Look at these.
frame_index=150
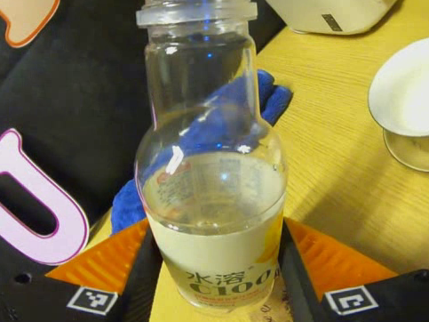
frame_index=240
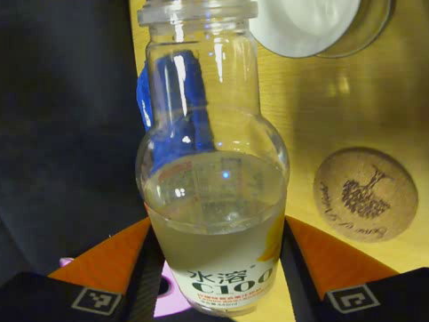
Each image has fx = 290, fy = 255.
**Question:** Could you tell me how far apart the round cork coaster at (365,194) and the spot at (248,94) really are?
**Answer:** about 15.5 centimetres

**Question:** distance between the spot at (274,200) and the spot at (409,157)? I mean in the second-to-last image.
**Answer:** about 11.6 centimetres

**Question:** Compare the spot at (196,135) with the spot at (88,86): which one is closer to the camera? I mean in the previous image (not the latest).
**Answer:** the spot at (196,135)

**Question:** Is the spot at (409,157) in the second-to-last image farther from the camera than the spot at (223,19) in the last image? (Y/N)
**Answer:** Y

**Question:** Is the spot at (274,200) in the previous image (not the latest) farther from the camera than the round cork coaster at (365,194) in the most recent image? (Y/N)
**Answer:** N

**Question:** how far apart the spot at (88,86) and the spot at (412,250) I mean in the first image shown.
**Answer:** about 49.3 centimetres

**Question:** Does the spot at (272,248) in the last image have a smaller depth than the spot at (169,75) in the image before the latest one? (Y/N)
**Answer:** N

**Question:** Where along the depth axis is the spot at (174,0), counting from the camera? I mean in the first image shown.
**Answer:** about 6.9 centimetres

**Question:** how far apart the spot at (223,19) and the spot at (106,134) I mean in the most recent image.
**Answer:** about 45.1 centimetres

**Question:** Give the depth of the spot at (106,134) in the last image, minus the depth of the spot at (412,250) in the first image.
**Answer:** 35.0 centimetres

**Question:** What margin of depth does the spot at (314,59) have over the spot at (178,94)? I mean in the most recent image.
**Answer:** about 10.1 centimetres

